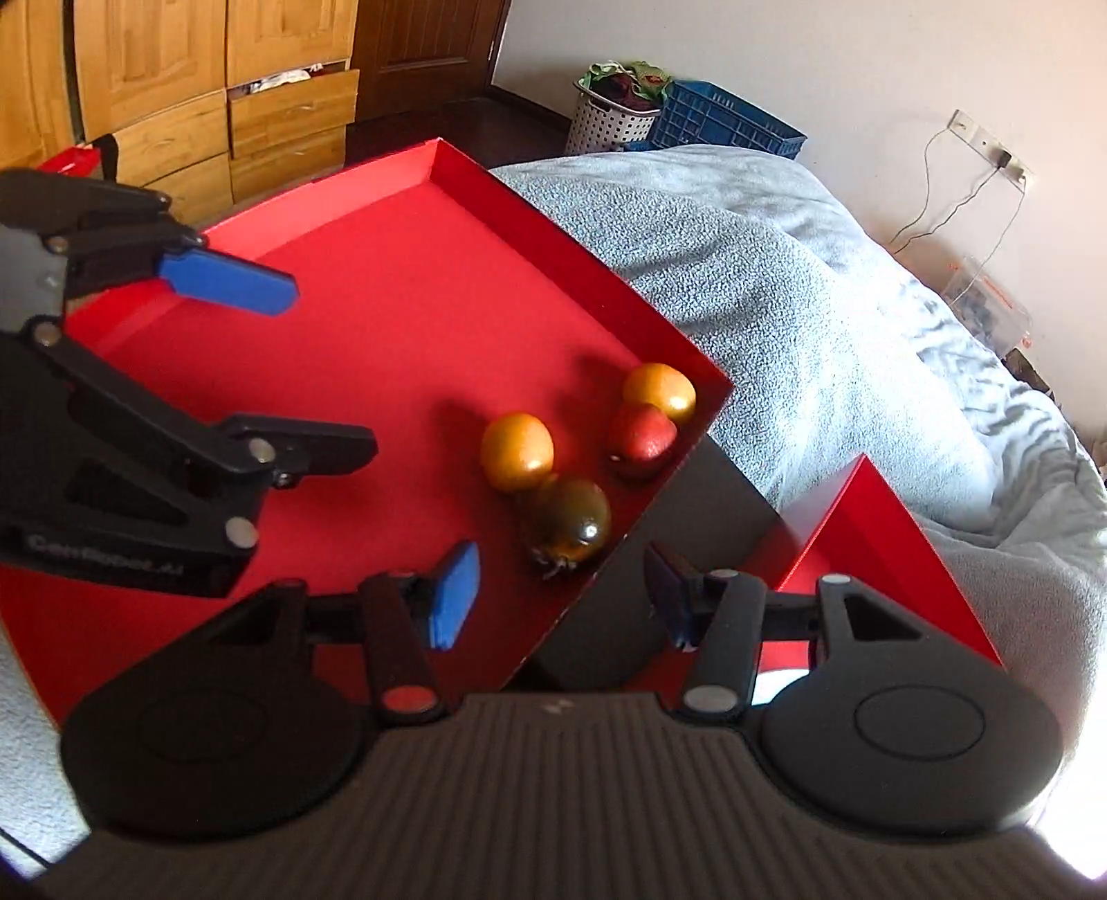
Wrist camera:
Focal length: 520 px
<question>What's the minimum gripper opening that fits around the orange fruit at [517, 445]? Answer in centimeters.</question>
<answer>Probably around 3 cm.</answer>
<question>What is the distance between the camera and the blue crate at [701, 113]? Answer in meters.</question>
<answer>Depth: 1.43 m.</answer>
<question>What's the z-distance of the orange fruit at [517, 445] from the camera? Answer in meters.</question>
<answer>Maybe 0.21 m.</answer>
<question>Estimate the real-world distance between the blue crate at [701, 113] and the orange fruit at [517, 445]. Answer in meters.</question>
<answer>Best guess: 1.68 m.</answer>
